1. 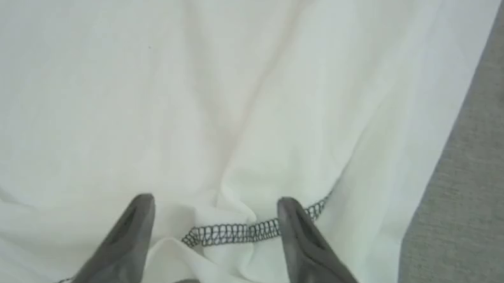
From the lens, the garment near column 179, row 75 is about 16 centimeters away.
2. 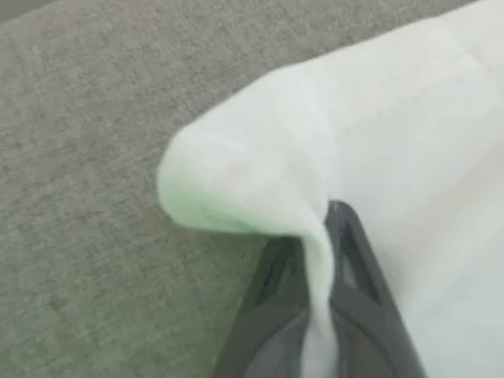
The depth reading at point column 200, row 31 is 11 centimeters.
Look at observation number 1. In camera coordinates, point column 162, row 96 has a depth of 16 centimeters.
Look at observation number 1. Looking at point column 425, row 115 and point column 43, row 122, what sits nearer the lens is point column 425, row 115.
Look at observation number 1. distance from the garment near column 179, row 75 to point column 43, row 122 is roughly 9 centimeters
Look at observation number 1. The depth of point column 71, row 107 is 17 centimeters.
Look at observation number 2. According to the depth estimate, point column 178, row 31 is 11 centimeters from the camera.
